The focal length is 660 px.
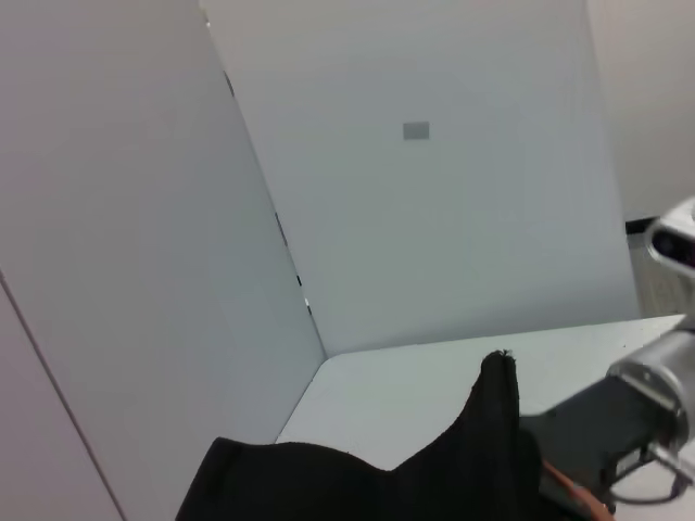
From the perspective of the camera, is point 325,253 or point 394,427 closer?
point 394,427

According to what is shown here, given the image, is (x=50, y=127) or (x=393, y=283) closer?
(x=50, y=127)

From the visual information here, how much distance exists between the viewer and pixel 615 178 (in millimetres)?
725

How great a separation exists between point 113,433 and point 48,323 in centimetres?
10.5

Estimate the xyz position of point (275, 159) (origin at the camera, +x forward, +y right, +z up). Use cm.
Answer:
(81.7, -8.1, 13.0)

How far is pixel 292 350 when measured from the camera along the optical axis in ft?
2.71

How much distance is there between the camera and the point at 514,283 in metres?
0.80

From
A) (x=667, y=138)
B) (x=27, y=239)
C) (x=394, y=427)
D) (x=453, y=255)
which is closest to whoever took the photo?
(x=27, y=239)

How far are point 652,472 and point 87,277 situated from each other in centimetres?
46.8

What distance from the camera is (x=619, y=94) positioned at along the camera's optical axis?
6.698ft

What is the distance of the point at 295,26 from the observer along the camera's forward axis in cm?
74.8

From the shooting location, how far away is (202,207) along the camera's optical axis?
689mm

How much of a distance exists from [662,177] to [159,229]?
1.91 metres

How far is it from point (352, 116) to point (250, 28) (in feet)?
0.50

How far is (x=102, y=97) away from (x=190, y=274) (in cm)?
18.2

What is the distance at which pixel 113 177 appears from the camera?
0.57 m

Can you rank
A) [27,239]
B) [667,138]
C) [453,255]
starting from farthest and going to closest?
1. [667,138]
2. [453,255]
3. [27,239]

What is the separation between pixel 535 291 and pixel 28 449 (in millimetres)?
570

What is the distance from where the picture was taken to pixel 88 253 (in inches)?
20.78

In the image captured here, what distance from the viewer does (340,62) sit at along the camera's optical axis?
2.464 feet

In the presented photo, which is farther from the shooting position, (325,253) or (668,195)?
(668,195)

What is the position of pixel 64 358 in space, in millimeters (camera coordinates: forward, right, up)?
(489, -202, -70)

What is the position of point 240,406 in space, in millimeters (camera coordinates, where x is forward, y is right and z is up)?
(699, -105, -151)
